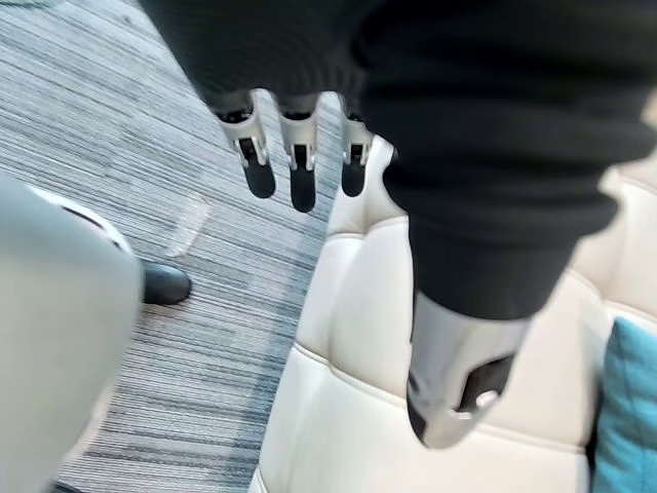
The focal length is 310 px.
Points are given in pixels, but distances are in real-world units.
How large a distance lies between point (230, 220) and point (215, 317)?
0.593 ft

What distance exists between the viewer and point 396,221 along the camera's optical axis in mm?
400

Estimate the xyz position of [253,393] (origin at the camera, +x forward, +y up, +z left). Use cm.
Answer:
(56.4, -25.4, 15.3)

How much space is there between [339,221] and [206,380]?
36.0 centimetres

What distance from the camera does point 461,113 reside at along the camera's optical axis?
49mm

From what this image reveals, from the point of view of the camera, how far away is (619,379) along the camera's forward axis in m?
0.347

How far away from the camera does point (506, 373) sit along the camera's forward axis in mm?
72

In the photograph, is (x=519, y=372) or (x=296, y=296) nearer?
(x=519, y=372)

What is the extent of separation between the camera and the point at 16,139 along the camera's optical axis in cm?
46.1

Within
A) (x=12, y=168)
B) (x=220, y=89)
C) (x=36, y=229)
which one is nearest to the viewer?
(x=220, y=89)

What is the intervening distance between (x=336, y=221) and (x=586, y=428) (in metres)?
0.441

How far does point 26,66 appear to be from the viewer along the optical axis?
47.8 centimetres

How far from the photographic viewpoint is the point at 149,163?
1.750 feet

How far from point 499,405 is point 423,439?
11.37 inches

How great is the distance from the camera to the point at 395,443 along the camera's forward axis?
310 mm

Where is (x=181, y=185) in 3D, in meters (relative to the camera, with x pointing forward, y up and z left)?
(0.552, 0.123, 0.277)

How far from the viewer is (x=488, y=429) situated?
314mm

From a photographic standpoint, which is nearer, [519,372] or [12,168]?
[519,372]

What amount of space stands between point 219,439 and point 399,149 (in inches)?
24.47

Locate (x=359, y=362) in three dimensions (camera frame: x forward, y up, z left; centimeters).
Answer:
(36.5, -12.7, -2.7)

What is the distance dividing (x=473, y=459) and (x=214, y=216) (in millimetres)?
526

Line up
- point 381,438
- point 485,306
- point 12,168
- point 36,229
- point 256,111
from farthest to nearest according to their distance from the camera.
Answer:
point 12,168, point 381,438, point 36,229, point 256,111, point 485,306

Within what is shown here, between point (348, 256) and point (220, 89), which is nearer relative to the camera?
point (220, 89)
